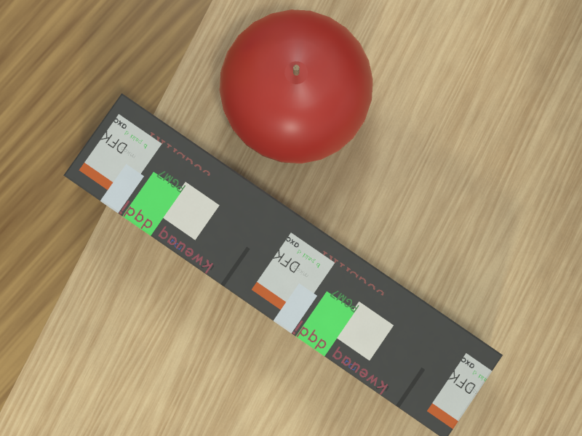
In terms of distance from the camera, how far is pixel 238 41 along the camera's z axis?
1.646 ft

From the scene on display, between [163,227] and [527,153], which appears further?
[527,153]

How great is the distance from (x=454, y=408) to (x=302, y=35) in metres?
0.173

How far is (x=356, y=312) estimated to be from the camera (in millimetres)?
501

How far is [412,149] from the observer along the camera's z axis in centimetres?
54.5

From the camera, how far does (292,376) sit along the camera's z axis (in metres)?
0.537

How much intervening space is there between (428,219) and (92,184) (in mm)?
158

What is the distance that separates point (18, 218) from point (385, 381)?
0.190 m

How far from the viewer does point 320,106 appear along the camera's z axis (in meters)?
0.487

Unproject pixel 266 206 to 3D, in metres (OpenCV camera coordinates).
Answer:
(-0.011, -0.005, 0.505)

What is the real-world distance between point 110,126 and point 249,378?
13.4cm

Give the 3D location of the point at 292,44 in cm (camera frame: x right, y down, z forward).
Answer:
(0.1, -7.3, 48.7)

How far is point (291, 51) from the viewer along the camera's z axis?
486 mm

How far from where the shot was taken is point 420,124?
1.792ft

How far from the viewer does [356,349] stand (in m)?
0.500

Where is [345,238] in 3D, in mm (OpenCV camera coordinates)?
(26, 10, 542)

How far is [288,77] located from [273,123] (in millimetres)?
21

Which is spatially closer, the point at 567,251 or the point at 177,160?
the point at 177,160

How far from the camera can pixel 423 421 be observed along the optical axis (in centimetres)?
49.7

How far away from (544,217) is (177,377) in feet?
0.618

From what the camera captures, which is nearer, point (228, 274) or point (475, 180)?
point (228, 274)
